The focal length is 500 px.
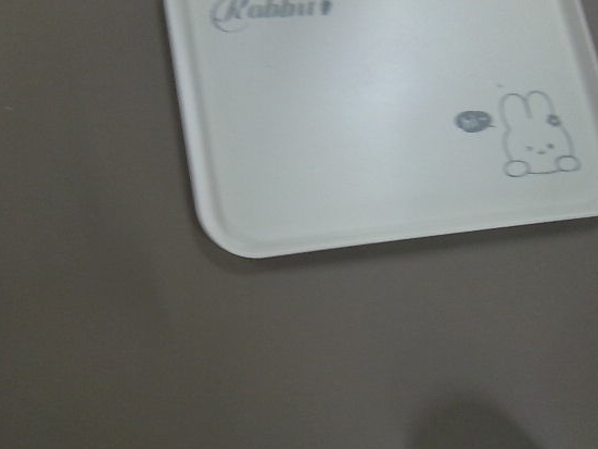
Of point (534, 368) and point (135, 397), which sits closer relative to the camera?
point (135, 397)

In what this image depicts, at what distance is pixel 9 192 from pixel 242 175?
0.475 ft

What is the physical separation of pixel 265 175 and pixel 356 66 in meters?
0.11

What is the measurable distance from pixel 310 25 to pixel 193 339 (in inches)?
9.15

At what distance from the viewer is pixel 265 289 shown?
322 millimetres

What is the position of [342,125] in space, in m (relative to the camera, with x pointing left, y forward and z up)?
(-0.030, 0.353, 0.068)

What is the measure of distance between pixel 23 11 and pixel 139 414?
10.72 inches

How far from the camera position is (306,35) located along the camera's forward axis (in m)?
0.36

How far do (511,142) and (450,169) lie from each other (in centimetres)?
5.3

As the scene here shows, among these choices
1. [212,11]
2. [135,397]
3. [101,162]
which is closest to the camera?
[135,397]

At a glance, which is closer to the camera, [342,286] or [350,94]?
[342,286]

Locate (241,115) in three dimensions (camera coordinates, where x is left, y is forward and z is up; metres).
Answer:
(0.039, 0.343, 0.073)

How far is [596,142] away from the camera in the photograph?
381mm

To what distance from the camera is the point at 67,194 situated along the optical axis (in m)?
0.32

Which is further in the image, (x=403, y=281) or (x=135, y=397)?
(x=403, y=281)

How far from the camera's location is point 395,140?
1.170ft

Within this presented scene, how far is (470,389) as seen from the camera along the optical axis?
0.33 m

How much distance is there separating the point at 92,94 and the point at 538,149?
0.31 m

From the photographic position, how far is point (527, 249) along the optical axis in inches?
14.02

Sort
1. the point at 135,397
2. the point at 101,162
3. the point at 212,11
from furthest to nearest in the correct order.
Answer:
1. the point at 212,11
2. the point at 101,162
3. the point at 135,397

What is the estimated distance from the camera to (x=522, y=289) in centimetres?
34.9

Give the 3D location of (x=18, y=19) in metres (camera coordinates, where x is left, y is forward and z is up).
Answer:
(0.186, 0.334, 0.136)

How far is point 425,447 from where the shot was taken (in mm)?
317
